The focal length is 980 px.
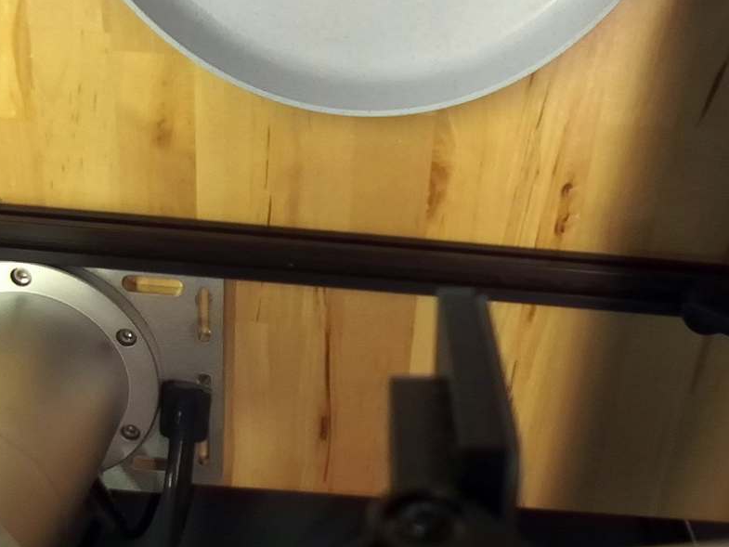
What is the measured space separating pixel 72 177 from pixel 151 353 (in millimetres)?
94

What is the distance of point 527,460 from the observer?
51.0 cm

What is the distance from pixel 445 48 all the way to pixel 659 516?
276mm

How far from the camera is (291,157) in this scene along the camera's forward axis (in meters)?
0.45

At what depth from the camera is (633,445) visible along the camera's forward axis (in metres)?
0.50

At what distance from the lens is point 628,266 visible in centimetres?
45.9

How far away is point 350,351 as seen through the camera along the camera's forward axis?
0.49 meters

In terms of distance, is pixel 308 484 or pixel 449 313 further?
pixel 308 484

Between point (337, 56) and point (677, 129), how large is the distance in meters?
0.15

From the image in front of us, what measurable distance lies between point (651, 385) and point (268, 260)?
0.654ft

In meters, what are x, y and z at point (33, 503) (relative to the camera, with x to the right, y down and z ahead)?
(-0.123, 0.086, 0.361)

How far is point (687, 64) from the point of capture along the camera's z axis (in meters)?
0.42

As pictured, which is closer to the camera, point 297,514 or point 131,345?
point 131,345

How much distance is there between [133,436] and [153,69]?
18.8 cm

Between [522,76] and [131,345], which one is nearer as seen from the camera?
[522,76]

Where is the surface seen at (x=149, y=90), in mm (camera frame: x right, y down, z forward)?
(-93, -79, 437)

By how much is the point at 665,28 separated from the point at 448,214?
12.1cm

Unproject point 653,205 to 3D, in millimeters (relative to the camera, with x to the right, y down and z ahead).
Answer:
(131, -30, 451)

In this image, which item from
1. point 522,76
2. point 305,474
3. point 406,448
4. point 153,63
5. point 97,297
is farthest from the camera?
point 305,474

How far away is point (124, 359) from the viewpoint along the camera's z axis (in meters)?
0.48

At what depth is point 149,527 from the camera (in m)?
0.54

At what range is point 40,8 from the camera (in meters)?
0.42

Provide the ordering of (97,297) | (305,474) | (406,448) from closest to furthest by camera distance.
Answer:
(406,448), (97,297), (305,474)
